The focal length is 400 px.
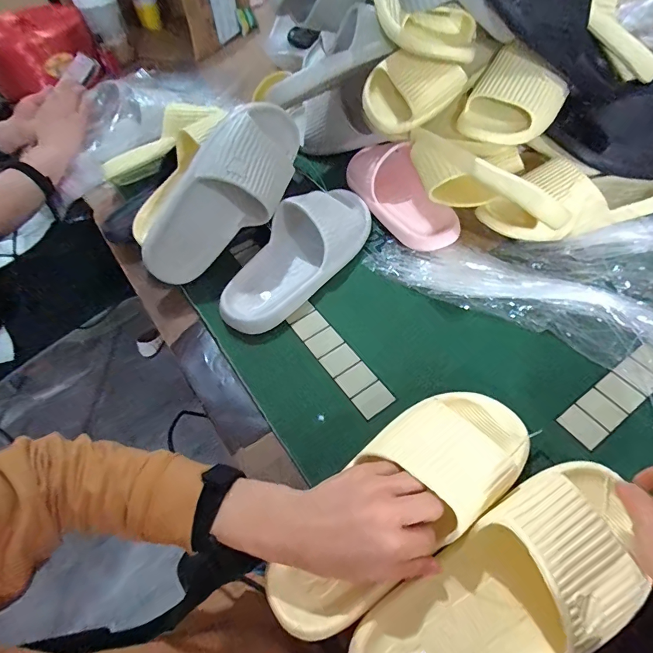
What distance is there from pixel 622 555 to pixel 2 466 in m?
0.462

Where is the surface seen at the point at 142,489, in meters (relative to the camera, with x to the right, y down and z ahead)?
(-0.142, 0.126, 0.306)

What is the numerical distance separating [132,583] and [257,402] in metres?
0.777

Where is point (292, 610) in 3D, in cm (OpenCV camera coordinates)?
(-2.7, 22.0, 30.8)

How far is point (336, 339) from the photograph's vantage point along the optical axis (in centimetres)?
47.6

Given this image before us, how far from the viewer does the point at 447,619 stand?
30.4 cm

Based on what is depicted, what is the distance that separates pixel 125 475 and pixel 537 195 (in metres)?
0.488

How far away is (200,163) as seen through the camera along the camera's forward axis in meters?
0.467

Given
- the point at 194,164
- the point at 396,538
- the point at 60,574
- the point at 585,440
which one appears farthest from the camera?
the point at 60,574

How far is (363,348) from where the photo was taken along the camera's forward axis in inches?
18.41

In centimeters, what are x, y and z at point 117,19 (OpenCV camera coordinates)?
(-52.3, -76.6, 99.6)

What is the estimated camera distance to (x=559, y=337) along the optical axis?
0.453 metres

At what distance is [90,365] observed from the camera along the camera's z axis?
4.153 feet

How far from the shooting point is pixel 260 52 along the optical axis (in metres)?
0.918

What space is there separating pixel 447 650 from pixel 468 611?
3.1 centimetres

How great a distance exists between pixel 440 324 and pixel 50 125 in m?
0.801

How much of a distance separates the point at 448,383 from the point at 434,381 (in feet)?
0.049

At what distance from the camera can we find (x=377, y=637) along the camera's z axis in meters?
0.299

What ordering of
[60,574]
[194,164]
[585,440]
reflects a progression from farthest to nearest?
[60,574] → [194,164] → [585,440]

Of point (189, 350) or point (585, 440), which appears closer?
point (585, 440)

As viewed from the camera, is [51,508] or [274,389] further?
[274,389]

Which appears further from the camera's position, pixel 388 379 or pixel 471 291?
pixel 471 291

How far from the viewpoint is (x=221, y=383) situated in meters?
0.455
